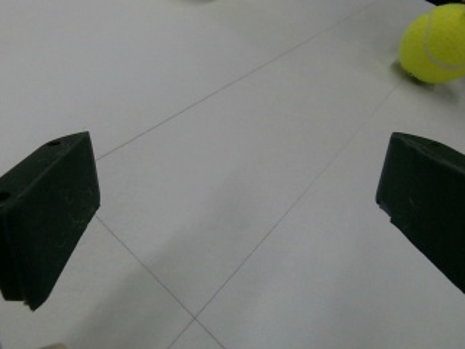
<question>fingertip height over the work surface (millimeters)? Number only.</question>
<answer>59</answer>
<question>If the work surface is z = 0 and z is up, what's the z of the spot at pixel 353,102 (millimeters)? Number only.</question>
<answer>0</answer>
